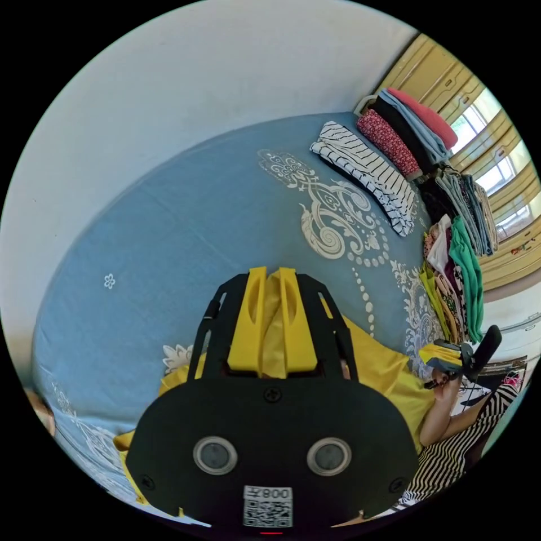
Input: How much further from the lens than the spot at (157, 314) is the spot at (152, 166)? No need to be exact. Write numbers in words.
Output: five centimetres
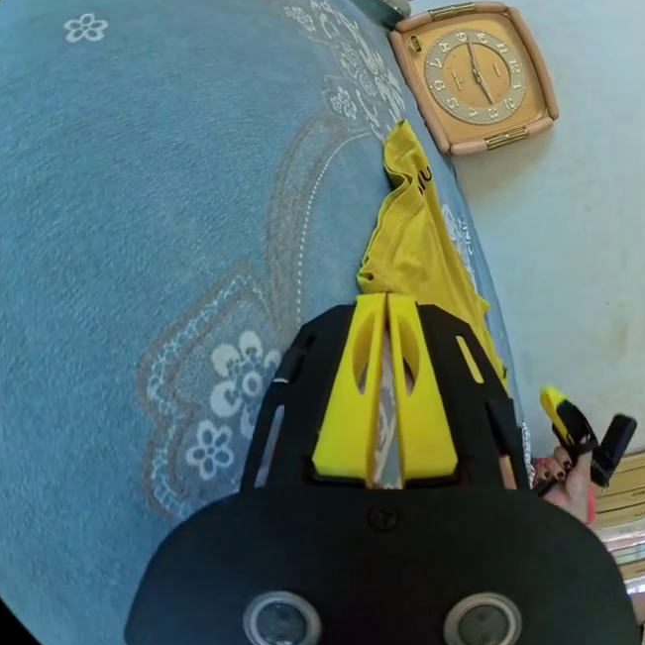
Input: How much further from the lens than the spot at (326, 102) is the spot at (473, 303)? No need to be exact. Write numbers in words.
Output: thirty-seven centimetres
